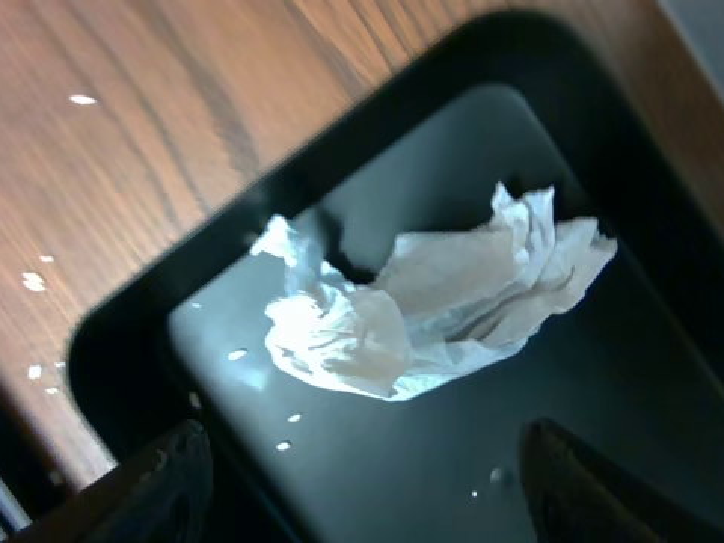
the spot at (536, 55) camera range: 5.8 in
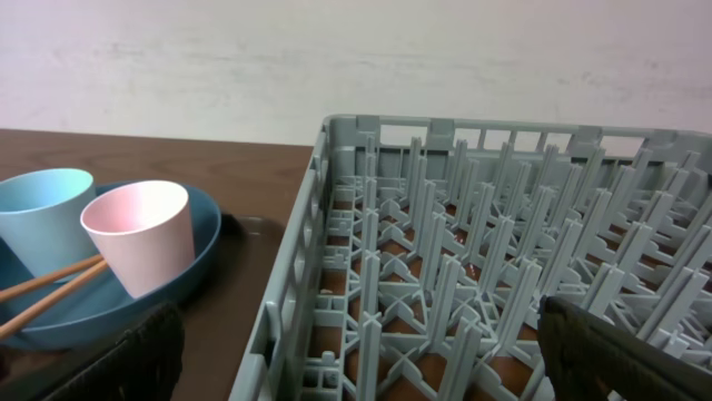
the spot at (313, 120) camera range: 23.2 in
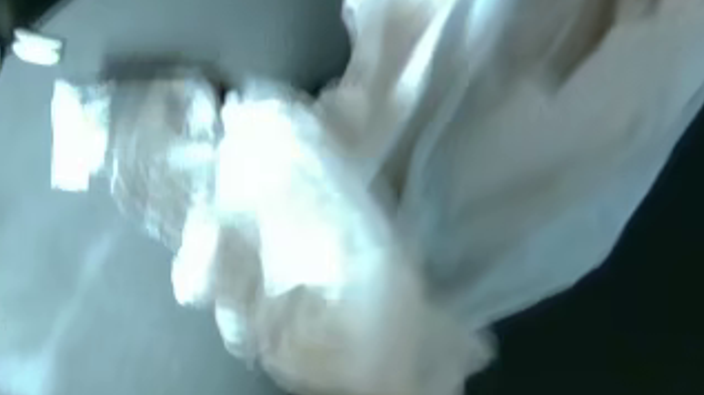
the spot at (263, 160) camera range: 3.9 in
